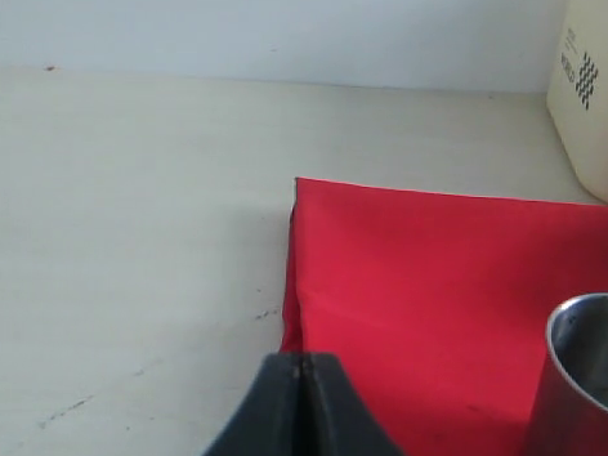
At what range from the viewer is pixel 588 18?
1.775 ft

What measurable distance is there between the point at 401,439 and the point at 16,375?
20.1 cm

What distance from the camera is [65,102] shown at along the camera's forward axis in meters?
0.590

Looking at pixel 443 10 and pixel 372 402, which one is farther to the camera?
pixel 443 10

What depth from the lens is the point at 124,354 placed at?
34.8cm

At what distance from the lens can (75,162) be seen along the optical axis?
50.6cm

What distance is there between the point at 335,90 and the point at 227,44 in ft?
0.387

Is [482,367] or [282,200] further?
[282,200]

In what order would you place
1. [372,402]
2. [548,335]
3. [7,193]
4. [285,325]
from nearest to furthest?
[548,335], [372,402], [285,325], [7,193]

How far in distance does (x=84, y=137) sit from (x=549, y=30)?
17.77 inches

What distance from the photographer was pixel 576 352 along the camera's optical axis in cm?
29.2

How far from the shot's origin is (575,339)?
0.942 ft

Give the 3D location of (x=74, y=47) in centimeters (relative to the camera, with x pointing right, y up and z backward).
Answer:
(-23.0, 18.1, -63.6)

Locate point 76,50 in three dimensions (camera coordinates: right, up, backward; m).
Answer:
(-0.228, 0.178, -0.639)

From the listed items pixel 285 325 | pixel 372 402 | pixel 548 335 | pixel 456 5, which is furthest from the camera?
pixel 456 5

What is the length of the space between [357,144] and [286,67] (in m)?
0.143

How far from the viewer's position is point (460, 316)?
376 millimetres

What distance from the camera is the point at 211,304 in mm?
384

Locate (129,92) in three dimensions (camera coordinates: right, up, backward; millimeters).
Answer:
(-170, 132, -618)

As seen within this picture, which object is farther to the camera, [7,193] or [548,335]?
[7,193]

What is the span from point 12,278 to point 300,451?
34.4 centimetres

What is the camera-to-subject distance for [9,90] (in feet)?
1.981

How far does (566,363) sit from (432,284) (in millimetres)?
112
